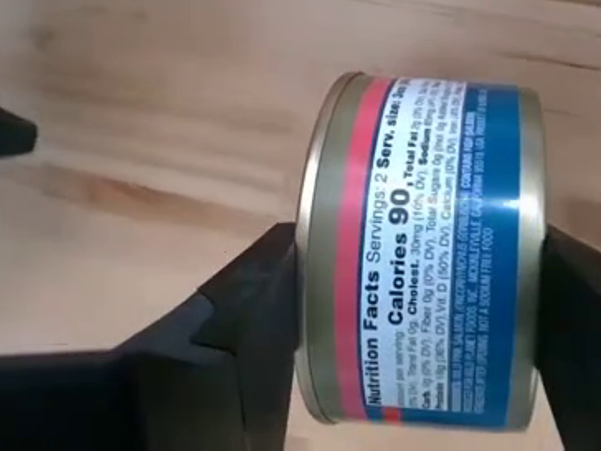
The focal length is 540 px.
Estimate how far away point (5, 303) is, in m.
0.251
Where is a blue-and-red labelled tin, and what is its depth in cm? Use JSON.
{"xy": [421, 194], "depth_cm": 9.2}
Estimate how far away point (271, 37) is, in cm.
18.1
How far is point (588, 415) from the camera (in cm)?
7.5
